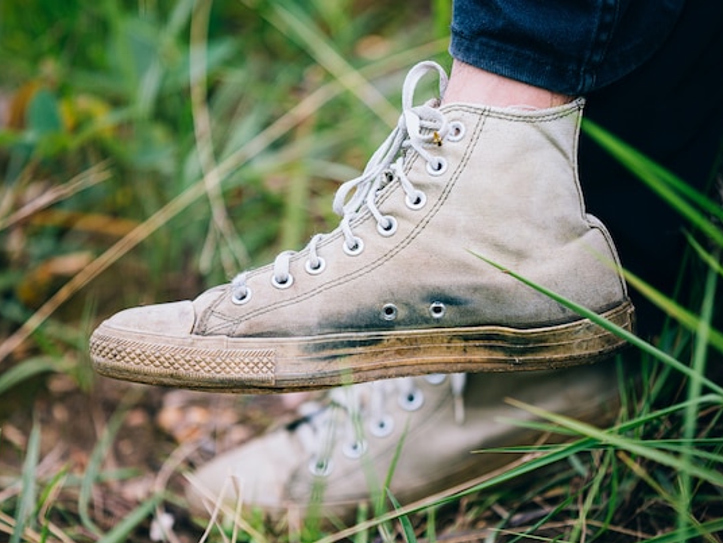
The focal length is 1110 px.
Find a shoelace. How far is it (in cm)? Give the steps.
Pixel: (378, 177)
Edges: (246, 301), (445, 74)
Apparent span = sqrt((445 - 246)**2 + (301 - 74)**2) = 302 px
Real span ~ 16.3 cm
Depth = focal length * real span / apparent span = 1110 * 16.3 / 302 = 59.9 cm
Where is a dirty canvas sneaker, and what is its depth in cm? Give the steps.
Pixel: (406, 269)
Edges: (107, 374), (580, 208)
Apparent span = sqrt((580 - 107)**2 + (374 - 208)**2) = 501 px
Real span ~ 26.5 cm
Depth = focal length * real span / apparent span = 1110 * 26.5 / 501 = 58.7 cm
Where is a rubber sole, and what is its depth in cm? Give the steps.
Pixel: (344, 354)
Edges: (93, 366), (623, 342)
Apparent span = sqrt((623 - 93)**2 + (366 - 342)**2) = 531 px
Real span ~ 28.0 cm
Depth = focal length * real span / apparent span = 1110 * 28.0 / 531 = 58.5 cm
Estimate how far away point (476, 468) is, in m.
0.661
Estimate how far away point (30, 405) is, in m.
0.785
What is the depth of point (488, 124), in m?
0.574
